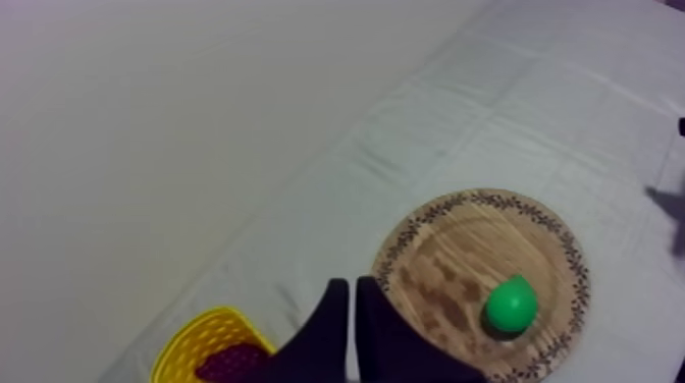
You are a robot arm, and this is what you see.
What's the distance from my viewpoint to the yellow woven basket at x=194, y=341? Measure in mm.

526 mm.

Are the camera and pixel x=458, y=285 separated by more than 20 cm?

Yes.

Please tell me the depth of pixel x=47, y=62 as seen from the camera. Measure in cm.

39.1 cm.

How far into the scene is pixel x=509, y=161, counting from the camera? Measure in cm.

64.1 cm.

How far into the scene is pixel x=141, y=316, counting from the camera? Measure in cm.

61.2 cm.

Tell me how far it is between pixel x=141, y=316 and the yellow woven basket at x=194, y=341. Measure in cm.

16.3 cm.

